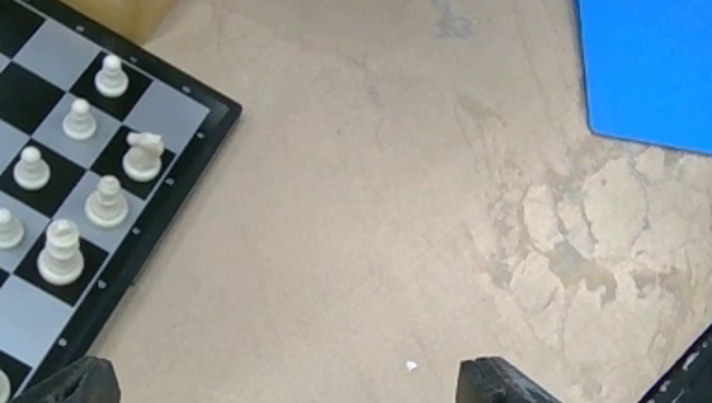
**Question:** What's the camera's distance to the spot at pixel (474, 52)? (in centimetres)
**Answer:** 52.0 cm

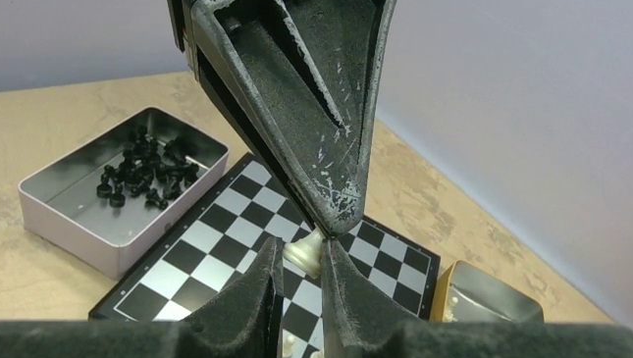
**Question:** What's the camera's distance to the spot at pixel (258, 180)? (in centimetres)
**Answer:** 51.9 cm

